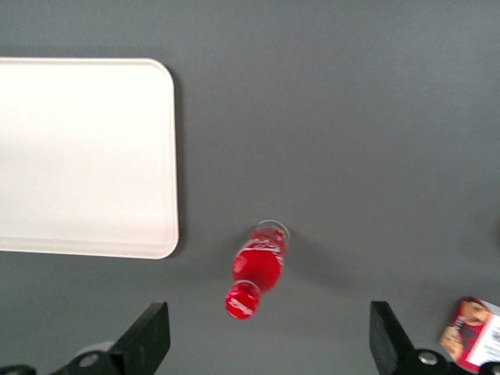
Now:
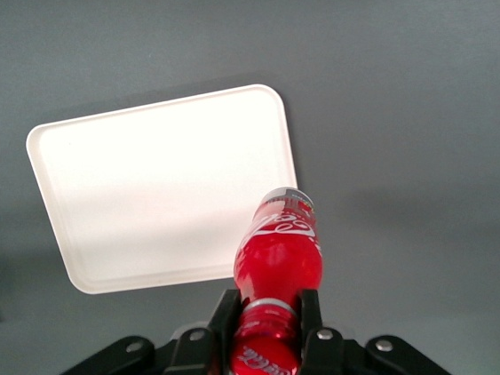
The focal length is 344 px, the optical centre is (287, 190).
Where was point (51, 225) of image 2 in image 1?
out of view
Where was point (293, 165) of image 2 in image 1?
[181, 152]
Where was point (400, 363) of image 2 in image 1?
on the gripper
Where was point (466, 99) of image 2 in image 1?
[366, 116]
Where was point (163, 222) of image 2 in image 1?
[40, 187]
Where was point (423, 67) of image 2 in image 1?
[326, 75]
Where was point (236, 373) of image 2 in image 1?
on the gripper
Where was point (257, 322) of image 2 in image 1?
moved
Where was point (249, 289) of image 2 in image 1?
moved
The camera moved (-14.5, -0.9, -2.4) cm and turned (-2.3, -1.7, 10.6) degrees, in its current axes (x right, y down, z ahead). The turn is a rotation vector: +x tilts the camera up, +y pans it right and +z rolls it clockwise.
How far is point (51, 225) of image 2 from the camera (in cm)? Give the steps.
Match in image 1: out of view, so can't triangulate
Estimated depth ≈ 52.3 cm
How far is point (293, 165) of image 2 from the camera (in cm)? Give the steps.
Match in image 1: (181, 152)
Lens distortion: small
With the camera's turn undone = (181, 152) rotated by (2.3, 1.7, -10.6) degrees = (185, 158)
Disparity in x = 185 − 293 = -108 px
Pixels from centre = 185 − 287 = -102 px
Depth = (focal length × move right − pixels from centre × move ahead) ÷ disparity = (344 × (-14.5) − (-102) × (-2.4)) ÷ (-108) = (-4988 − 244.8) ÷ (-108) = -5232.8 ÷ (-108) = 48.5 cm
